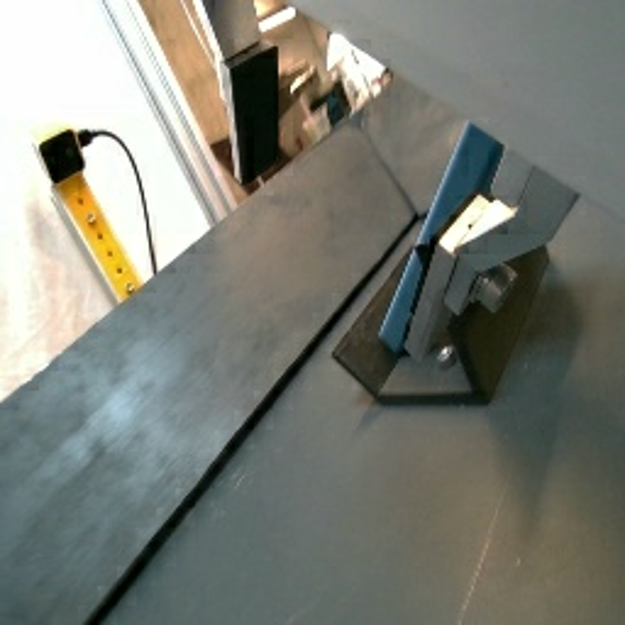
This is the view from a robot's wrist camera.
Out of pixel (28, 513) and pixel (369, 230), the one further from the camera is pixel (369, 230).
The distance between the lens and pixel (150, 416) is 36.7 cm.
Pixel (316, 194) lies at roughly 56.7 cm from the camera.
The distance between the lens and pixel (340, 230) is 52.3 cm.
